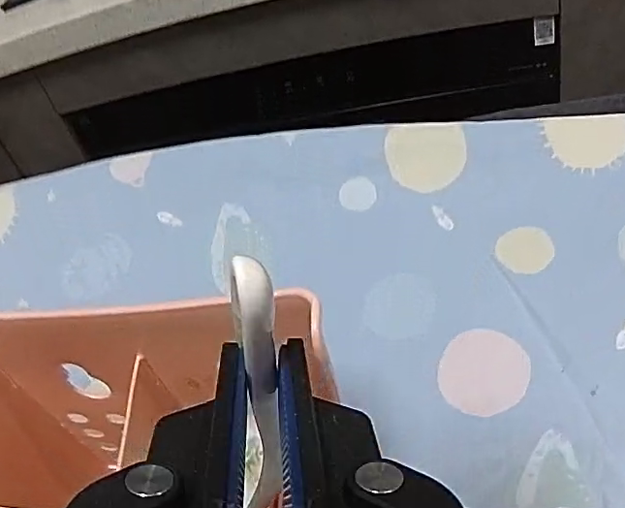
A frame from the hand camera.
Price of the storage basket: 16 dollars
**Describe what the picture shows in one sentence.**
A black gripper holds a white spoon over an orange-pink container with compartments, on a light blue cloth patterned with pastel shapes.

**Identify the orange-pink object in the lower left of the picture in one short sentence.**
It is a plastic container with dividers.

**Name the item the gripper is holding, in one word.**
Spoon

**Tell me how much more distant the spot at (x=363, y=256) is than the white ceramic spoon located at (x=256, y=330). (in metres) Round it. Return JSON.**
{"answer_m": 0.23}

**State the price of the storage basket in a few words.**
16 dollars

